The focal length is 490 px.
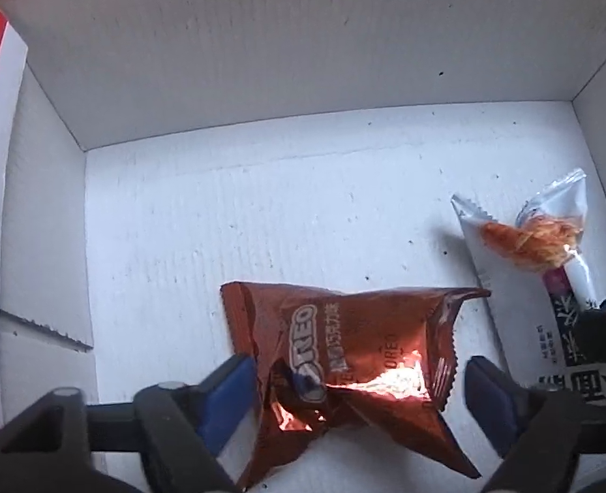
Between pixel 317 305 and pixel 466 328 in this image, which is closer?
pixel 317 305

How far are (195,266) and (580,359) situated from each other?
165 mm

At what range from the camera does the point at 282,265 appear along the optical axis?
0.212 meters

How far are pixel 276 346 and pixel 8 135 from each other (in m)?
0.114

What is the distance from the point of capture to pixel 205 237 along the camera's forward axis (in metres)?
0.215

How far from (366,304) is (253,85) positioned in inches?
4.47

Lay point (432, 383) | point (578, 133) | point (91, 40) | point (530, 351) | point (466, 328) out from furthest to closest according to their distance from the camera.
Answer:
point (578, 133), point (466, 328), point (530, 351), point (91, 40), point (432, 383)

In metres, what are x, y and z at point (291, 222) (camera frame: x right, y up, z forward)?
(-0.005, 0.011, 0.218)

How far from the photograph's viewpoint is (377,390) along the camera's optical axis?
13.7cm

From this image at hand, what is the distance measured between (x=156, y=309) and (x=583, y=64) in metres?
0.243

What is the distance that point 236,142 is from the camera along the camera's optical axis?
0.229 meters

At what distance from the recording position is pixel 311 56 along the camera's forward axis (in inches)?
7.67

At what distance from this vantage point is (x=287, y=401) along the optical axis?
14.8 centimetres

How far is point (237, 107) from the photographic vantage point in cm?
22.0

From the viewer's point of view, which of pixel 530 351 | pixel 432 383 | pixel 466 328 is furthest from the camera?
pixel 466 328

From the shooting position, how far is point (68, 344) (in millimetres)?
174

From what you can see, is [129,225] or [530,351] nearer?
[530,351]

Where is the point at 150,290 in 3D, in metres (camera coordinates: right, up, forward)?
(-0.068, -0.019, 0.207)

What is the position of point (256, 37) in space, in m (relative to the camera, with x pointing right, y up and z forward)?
(-0.020, 0.082, 0.179)

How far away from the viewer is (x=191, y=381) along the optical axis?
0.196 metres

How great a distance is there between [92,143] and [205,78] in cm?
6.9

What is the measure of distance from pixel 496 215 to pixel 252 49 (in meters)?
0.137

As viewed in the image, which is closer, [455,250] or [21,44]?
[21,44]
